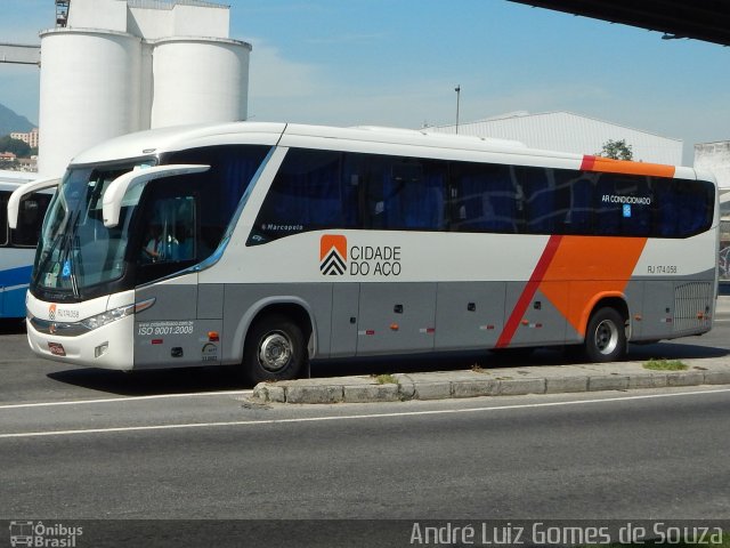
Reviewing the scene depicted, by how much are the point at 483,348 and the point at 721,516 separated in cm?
808

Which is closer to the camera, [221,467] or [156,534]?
[156,534]

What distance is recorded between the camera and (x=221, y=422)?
35.9 ft

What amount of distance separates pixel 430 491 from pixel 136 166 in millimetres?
6377

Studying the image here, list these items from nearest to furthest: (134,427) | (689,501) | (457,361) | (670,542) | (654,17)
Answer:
(670,542) → (689,501) → (134,427) → (457,361) → (654,17)

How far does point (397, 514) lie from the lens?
24.5ft

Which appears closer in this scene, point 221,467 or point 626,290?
point 221,467

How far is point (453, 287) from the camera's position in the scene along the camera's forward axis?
15336mm

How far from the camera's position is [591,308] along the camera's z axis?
17.1 metres

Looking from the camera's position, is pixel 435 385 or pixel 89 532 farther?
pixel 435 385

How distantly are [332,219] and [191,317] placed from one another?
7.94 feet

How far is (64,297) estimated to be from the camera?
12633 millimetres

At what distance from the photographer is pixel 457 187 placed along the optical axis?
15383 millimetres

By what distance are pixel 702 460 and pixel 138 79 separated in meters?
51.5

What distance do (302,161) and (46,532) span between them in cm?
784

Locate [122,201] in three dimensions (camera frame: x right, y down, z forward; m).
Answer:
(-2.83, -0.85, 12.46)

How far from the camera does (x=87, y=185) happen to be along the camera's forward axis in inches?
517

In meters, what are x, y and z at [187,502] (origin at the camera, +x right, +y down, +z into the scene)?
(-1.25, 1.62, 7.54)

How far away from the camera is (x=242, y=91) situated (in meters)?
57.2

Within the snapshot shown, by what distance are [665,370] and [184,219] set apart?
7.30 metres

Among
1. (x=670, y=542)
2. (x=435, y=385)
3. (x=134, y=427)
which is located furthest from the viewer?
(x=435, y=385)

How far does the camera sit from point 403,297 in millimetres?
14773

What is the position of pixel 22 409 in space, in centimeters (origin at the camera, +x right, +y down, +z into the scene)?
(-366, 144, 1139)
